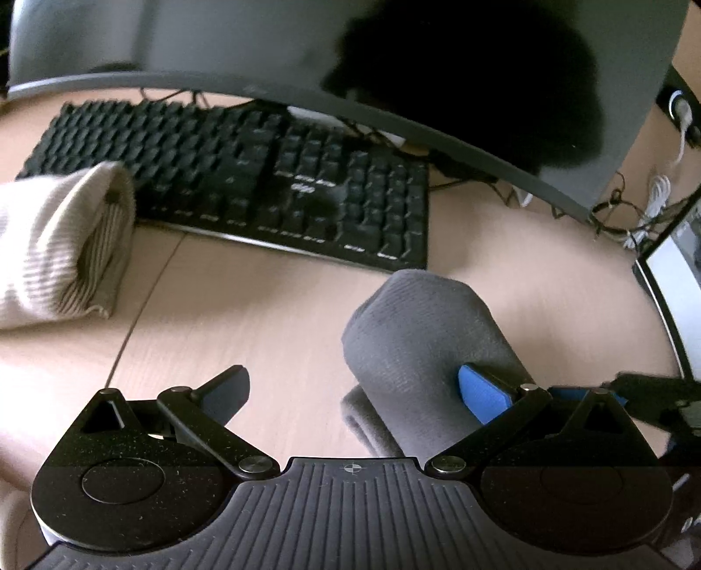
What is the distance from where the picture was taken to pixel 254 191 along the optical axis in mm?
237

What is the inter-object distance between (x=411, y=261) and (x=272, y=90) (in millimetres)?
183

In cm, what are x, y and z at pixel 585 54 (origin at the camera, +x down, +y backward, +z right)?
(-19.7, -16.6, 19.6)

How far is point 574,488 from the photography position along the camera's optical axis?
0.044 metres

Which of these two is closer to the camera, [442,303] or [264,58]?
[442,303]

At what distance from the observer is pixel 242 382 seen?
126 millimetres

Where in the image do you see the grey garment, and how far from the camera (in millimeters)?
(421, 347), 145 millimeters

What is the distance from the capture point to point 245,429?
0.561 feet

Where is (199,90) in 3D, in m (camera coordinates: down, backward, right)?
(-0.174, -0.226, -0.132)

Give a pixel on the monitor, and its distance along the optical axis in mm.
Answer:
(307, 66), 214 mm

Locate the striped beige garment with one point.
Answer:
[57, 250]

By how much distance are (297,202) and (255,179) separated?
0.038 m

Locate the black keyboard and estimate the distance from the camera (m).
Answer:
(263, 193), 0.243 m

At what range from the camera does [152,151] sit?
0.731 feet

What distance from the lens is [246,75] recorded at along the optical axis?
21.9 cm

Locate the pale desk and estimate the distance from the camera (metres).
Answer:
[272, 316], 0.220 metres

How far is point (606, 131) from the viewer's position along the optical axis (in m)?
0.210

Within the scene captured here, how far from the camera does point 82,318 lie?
17.0 centimetres

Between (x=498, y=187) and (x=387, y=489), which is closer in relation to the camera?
(x=387, y=489)

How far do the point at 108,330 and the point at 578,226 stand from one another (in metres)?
0.650

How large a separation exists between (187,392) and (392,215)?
0.691ft
